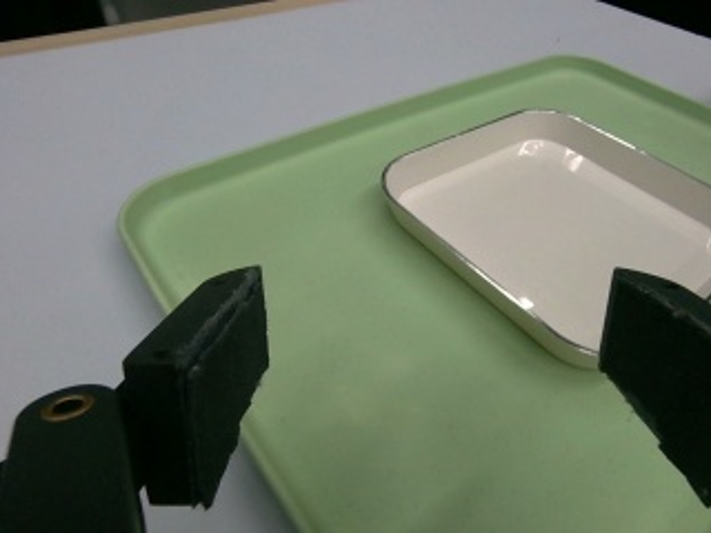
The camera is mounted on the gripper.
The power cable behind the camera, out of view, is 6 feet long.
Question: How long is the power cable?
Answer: 6 feet

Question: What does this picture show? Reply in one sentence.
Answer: A shallow white dish with a dark metallic rim sits on a light green tray on a pale table, with dark gripper fingers in the foreground.

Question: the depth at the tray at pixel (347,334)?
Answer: Its depth is about 19.8 centimeters.

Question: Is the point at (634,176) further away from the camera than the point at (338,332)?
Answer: yep

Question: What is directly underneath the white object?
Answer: The light green tray is directly underneath it.

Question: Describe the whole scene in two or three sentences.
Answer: A light green tray with rounded corners lies on a pale tabletop, and an empty, shallow white dish rests on it toward the right. Two dark gripper fingers reach in from the lower left and right. The background beyond the table's edge is mostly dark.

